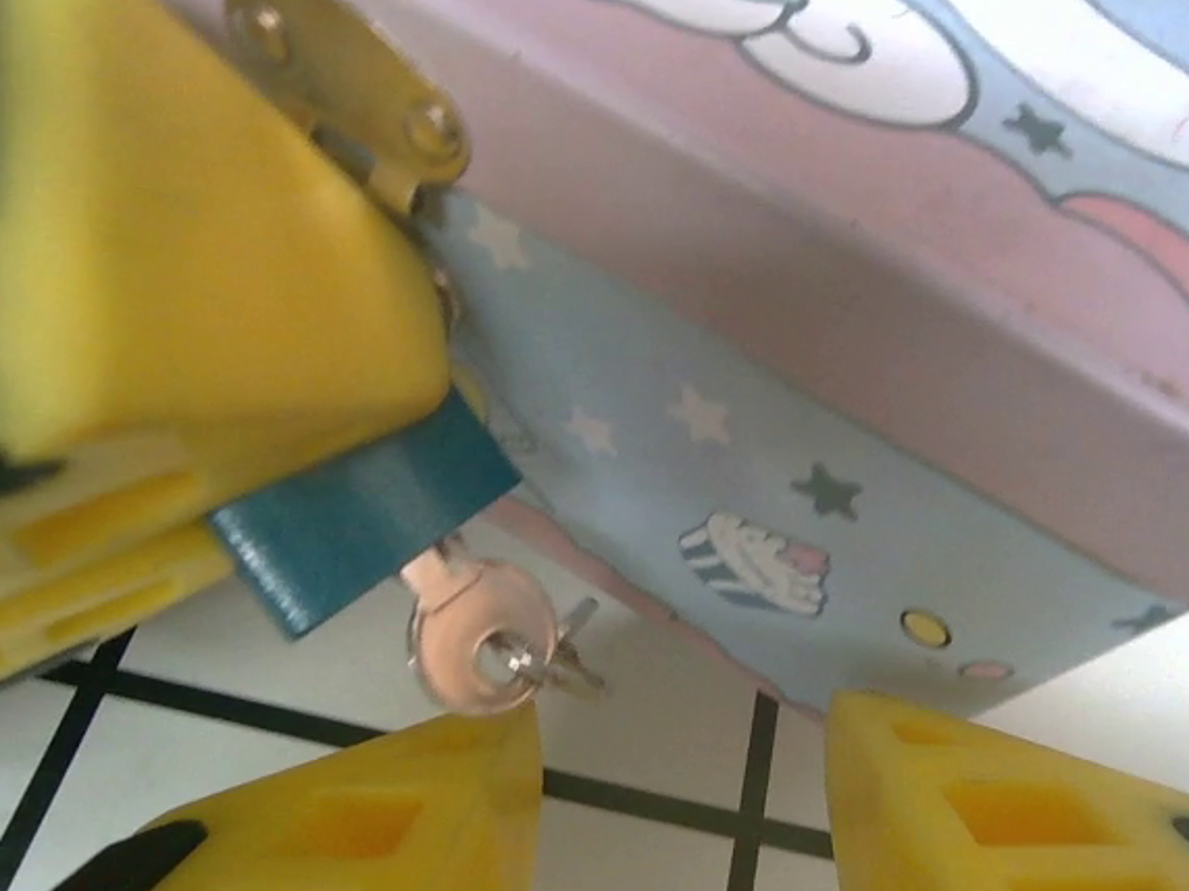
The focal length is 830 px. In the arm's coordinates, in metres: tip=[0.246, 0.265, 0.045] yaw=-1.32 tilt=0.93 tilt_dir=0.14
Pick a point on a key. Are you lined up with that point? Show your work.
Key: at (475, 635)
Going straight down, the gripper lands at: (648, 766)
Error right in the image ≈ -0.022 m
Error up in the image ≈ 0.008 m
Image right, in the arm's axes = (cos(yaw), sin(yaw)) = (cos(-1.32), sin(-1.32)) = (0.248, -0.969)
Image up, in the arm's axes = (-sin(yaw), cos(yaw)) = (0.969, 0.248)
Move = error right × image right + error up × image up = -0.022 × (0.248, -0.969) + 0.008 × (0.969, 0.248) = (0.002, 0.023) m
Target = tip + move = (0.246, 0.265) + (0.002, 0.023) = (0.248, 0.288) m
Length of the move = √(0.002² + 0.023²) = 0.023 m
Lined up (within 0.02 m)? 0.023 ≥ 0.02, so no
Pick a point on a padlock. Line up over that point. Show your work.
Padlock: at (355, 521)
Going straight down, the gripper lands at: (648, 766)
Error right in the image ≈ -0.031 m
Error up in the image ≈ 0.013 m
Image right, in the arm's axes = (cos(yaw), sin(yaw)) = (cos(-1.32), sin(-1.32)) = (0.248, -0.969)
Image up, in the arm's axes = (-sin(yaw), cos(yaw)) = (0.969, 0.248)
Move = error right × image right + error up × image up = -0.031 × (0.248, -0.969) + 0.013 × (0.969, 0.248) = (0.005, 0.033) m
Target = tip + move = (0.246, 0.265) + (0.005, 0.033) = (0.251, 0.298) m
Length of the move = √(0.005² + 0.033²) = 0.033 m
Already lined up (within 0.02 m)? 0.033 ≥ 0.02, so no
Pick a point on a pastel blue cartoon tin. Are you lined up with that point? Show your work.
Pastel blue cartoon tin: at (833, 427)
Going straight down, the gripper lands at: (648, 766)
Error right in the image ≈ 0.008 m
Error up in the image ≈ 0.021 m
Image right, in the arm's axes = (cos(yaw), sin(yaw)) = (cos(-1.32), sin(-1.32)) = (0.248, -0.969)
Image up, in the arm's axes = (-sin(yaw), cos(yaw)) = (0.969, 0.248)
Move = error right × image right + error up × image up = 0.008 × (0.248, -0.969) + 0.021 × (0.969, 0.248) = (0.022, -0.003) m
Target = tip + move = (0.246, 0.265) + (0.022, -0.003) = (0.268, 0.262) m
Length of the move = √(0.022² + (-0.003)²) = 0.022 m
Lined up (within 0.02 m)? 0.022 ≥ 0.02, so no
